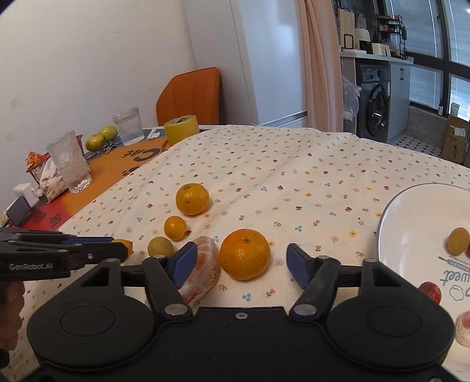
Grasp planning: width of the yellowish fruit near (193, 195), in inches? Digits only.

1.6

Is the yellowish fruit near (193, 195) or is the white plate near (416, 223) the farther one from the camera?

yellowish fruit

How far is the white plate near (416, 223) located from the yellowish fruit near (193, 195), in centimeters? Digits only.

24.1

